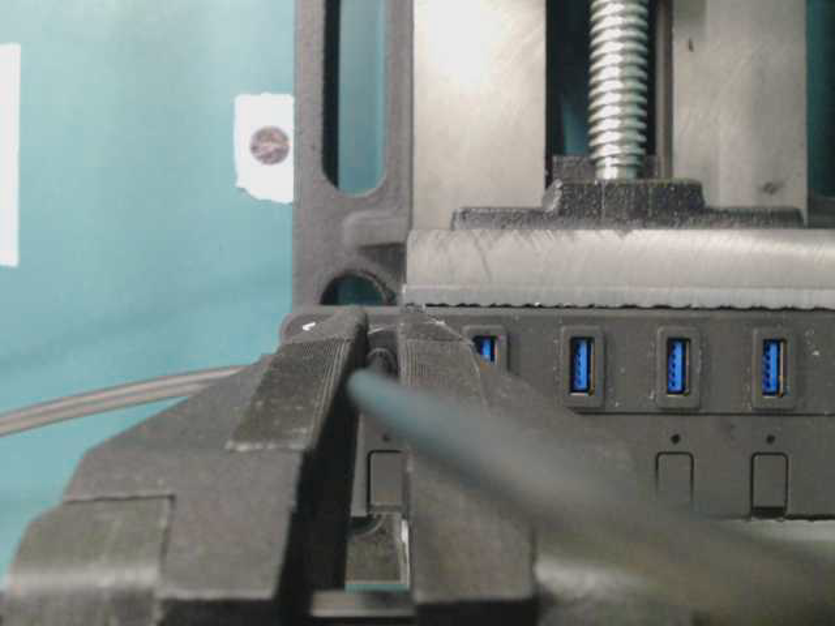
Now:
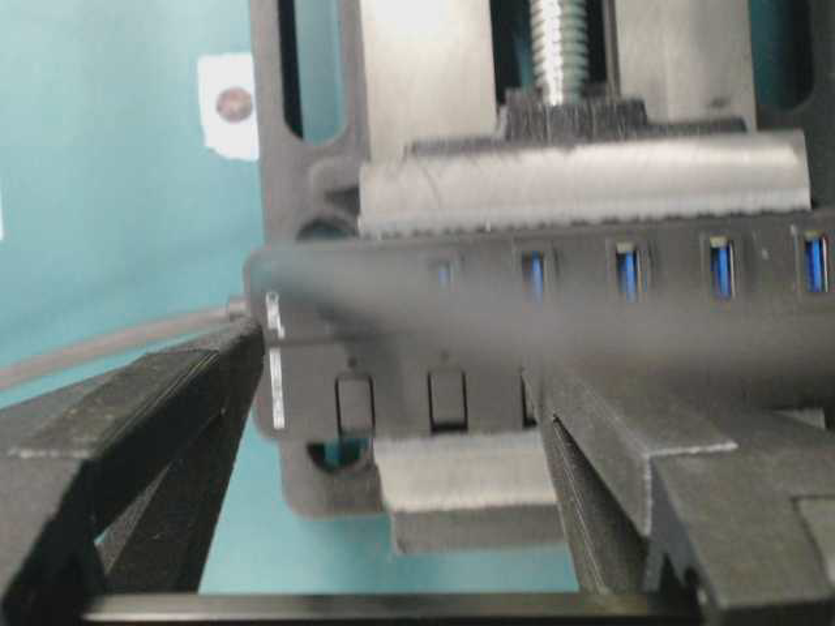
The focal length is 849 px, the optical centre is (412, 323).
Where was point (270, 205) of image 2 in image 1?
[301, 253]
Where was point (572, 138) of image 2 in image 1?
[626, 219]
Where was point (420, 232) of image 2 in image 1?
[466, 304]
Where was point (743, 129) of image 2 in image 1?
[798, 221]
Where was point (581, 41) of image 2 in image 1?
[639, 116]
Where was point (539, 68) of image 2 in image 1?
[595, 141]
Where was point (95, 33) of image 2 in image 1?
[130, 60]
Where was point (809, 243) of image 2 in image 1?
out of view
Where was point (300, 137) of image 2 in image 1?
[336, 185]
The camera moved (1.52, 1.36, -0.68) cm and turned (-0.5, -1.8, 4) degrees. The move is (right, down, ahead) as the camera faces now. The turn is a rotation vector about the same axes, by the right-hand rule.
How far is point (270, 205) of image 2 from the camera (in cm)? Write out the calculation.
In image 1: (301, 253)
Lens distortion: small
Without the rotation = (301, 253) rotated by (0.5, 1.8, -4) degrees = (323, 253)
Shift in x = 323 - 270 = 53 px
Pixels from centre = 323 - 412 = -89 px
Depth = (focal length · move right - pixels from centre · move ahead) / shift = (849 · 1.52 - (-89) · (-0.68)) / 53 = (1290.48 - 60.52) / 53 = 1229.96 / 53 = 23.2 cm
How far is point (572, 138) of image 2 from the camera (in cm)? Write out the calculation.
In image 1: (626, 219)
Lens distortion: small
Without the rotation = (626, 219) rotated by (0.5, 1.8, -4) degrees = (647, 195)
Shift in x = 647 - 572 = 75 px
Pixels from centre = 647 - 412 = 235 px
Depth = (focal length · move right - pixels from centre · move ahead) / shift = (849 · 1.52 - 235 · (-0.68)) / 75 = (1290.48 - (-159.8)) / 75 = 1450.28 / 75 = 19.3 cm
